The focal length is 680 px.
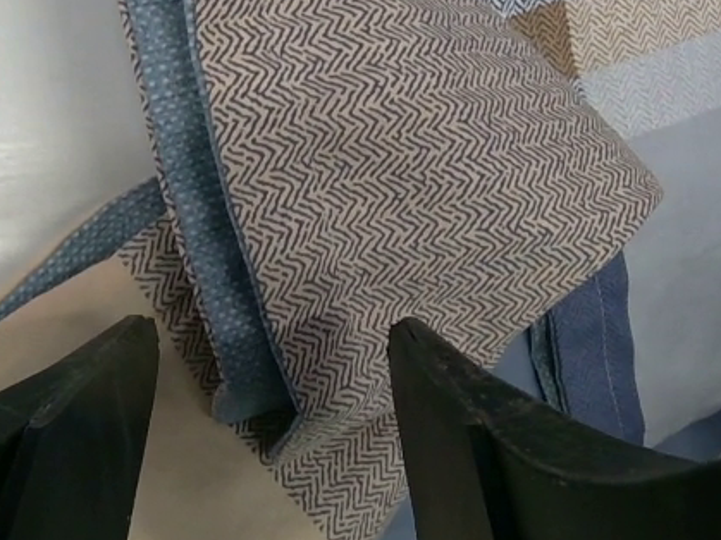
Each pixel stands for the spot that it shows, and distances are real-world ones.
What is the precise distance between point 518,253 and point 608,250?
0.03 meters

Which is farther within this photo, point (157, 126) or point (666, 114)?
point (666, 114)

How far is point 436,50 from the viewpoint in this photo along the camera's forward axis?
0.17 meters

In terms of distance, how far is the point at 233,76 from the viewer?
145mm

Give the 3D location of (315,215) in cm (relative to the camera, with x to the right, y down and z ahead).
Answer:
(-1.1, -1.3, 15.5)

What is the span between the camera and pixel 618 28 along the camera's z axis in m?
0.25

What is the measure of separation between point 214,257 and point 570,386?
5.86 inches

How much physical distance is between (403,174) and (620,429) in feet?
0.50

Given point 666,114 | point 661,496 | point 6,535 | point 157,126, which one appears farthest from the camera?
point 666,114

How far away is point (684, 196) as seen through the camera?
26.8 cm

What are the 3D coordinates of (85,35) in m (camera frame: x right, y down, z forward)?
(-0.075, -0.064, 0.176)

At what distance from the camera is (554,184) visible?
0.590 feet

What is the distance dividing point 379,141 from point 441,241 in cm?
2.9

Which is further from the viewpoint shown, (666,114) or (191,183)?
(666,114)

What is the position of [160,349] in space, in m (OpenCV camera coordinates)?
(-0.050, 0.020, 0.165)

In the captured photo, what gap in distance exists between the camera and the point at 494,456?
7.8 cm

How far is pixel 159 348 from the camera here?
0.543 feet

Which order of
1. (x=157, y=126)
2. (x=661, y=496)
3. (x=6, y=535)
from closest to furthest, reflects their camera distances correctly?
(x=661, y=496) → (x=6, y=535) → (x=157, y=126)

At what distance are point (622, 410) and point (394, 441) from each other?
107 millimetres

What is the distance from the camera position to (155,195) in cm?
17.0

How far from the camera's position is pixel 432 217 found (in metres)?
0.17

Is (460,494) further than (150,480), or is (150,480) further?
(150,480)
